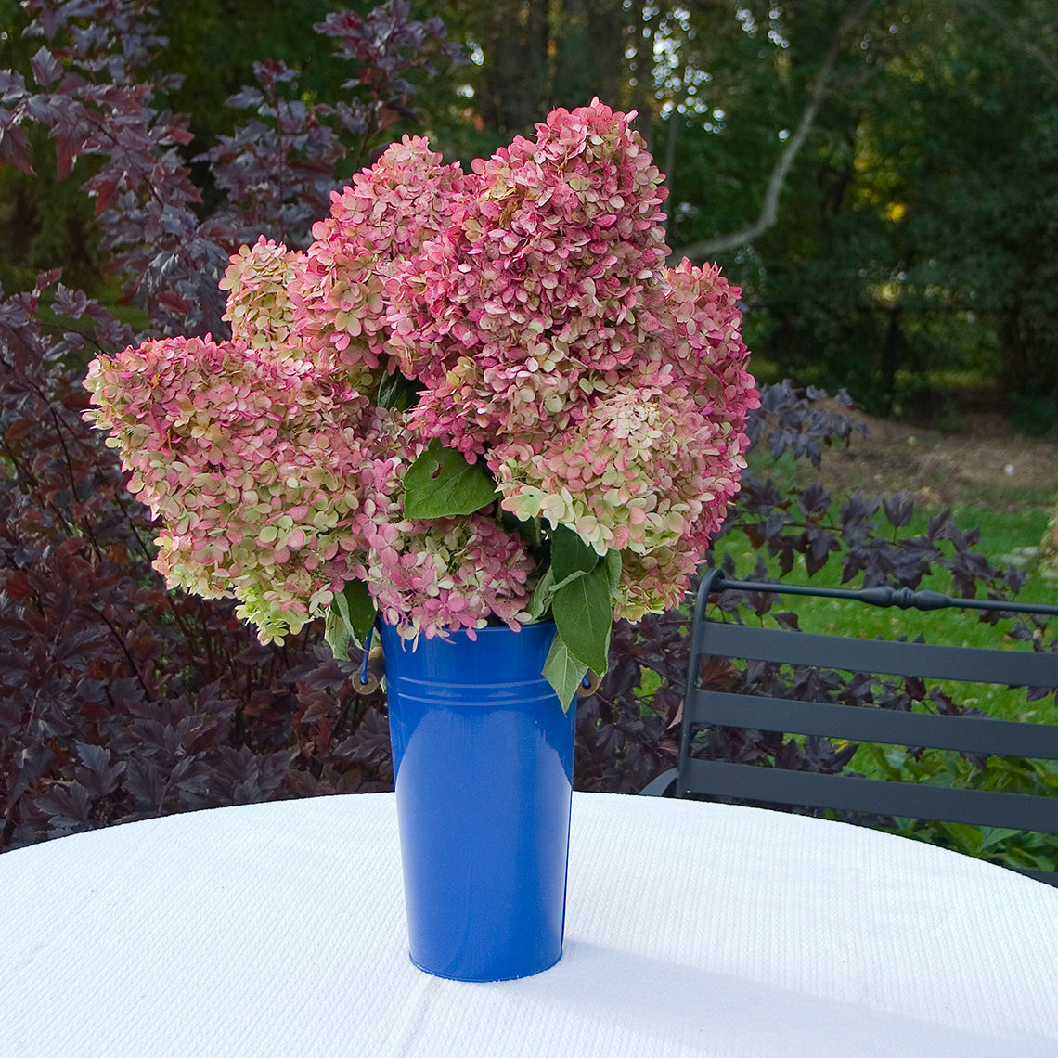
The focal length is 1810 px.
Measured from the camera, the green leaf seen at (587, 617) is 1.28 metres away.
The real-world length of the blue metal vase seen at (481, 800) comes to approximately 0.26 metres.
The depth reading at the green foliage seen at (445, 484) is 1.26 metres.
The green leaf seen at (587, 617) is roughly 0.04 metres across.
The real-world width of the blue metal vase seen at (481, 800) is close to 0.13 metres.
